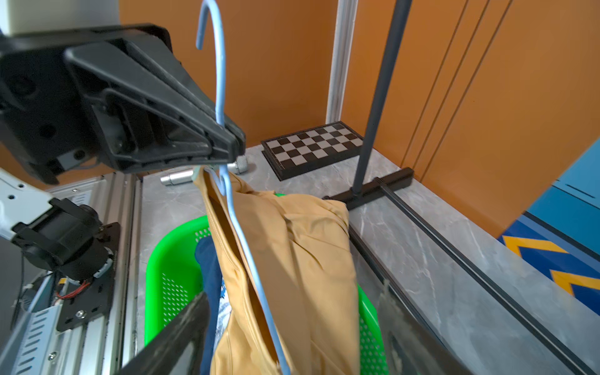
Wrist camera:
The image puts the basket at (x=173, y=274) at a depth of 34 centimetres.
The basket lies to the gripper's left.
